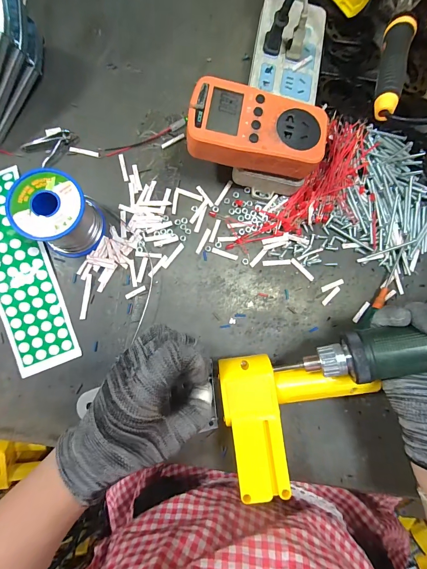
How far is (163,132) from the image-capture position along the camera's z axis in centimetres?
33.0

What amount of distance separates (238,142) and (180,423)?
0.243 metres

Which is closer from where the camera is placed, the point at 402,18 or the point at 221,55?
the point at 402,18

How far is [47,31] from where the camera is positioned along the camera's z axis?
33.5cm

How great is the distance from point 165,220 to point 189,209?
0.098ft

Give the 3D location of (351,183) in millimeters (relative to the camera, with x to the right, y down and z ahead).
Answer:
(157, -115, 322)

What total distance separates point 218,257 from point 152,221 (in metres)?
0.083

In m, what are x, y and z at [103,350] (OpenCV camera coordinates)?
(-0.114, 0.069, 0.295)

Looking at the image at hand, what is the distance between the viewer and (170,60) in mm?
346

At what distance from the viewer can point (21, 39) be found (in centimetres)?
28.8

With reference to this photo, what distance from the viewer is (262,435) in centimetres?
24.1

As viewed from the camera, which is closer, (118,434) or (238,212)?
(118,434)

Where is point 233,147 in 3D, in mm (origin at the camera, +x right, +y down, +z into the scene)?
(18, -124, 254)

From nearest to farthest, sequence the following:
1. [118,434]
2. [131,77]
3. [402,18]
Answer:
[118,434] < [402,18] < [131,77]

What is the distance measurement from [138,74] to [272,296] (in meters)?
0.311

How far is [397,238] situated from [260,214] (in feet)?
0.520

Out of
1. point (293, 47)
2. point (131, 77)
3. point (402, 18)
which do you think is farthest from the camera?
point (131, 77)

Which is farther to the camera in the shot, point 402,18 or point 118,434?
point 402,18

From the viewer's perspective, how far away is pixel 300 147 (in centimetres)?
26.1

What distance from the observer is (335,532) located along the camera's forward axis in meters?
0.255

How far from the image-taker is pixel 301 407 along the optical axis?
0.973ft

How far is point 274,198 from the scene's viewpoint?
0.318 meters

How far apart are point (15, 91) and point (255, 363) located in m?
0.381
